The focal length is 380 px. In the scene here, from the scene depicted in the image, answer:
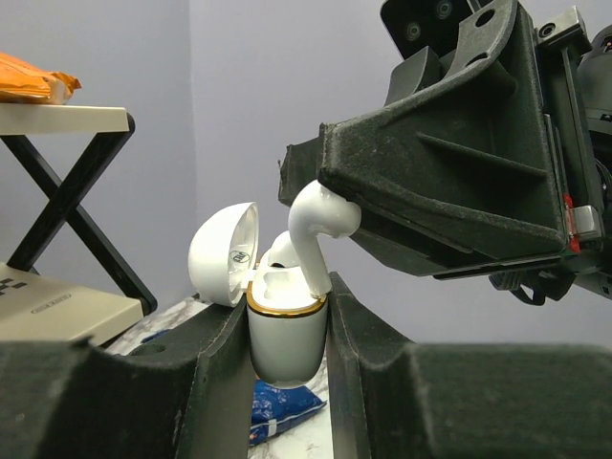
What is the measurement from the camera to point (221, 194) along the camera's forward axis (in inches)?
33.50

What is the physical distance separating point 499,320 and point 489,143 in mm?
624

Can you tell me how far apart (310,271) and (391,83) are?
0.117m

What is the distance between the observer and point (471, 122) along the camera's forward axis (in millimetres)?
121

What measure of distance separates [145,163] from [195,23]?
0.310 metres

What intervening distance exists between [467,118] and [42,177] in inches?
19.15

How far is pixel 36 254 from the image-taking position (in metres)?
0.471

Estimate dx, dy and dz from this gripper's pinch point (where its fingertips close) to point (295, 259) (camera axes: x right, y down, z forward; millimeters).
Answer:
(2, -11, -30)

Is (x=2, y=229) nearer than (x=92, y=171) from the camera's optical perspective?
No

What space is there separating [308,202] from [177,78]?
0.806 meters

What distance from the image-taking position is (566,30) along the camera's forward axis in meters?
0.137

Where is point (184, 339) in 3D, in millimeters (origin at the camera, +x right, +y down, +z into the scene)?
(-26, 22, 78)

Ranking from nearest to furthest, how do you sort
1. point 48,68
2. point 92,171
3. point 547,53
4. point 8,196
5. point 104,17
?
point 547,53
point 92,171
point 8,196
point 48,68
point 104,17

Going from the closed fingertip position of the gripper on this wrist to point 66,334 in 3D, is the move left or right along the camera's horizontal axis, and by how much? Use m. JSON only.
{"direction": "left", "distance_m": 0.219}

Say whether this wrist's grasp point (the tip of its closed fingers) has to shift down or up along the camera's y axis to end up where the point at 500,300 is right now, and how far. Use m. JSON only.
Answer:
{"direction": "down", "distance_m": 0.097}

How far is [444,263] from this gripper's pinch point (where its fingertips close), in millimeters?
58

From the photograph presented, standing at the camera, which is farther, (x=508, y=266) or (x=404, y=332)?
(x=404, y=332)

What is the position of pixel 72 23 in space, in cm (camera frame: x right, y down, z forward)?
(-36.8, -32.8, 57.7)

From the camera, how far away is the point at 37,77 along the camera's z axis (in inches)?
10.61

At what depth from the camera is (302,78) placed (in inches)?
27.65

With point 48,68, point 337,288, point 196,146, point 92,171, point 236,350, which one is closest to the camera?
point 236,350

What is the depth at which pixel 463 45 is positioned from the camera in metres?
0.141

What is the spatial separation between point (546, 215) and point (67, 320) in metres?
0.415

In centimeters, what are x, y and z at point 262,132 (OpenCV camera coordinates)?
(-9.4, -20.8, 76.6)

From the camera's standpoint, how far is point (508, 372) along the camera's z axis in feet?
0.108

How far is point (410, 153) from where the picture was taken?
0.096m
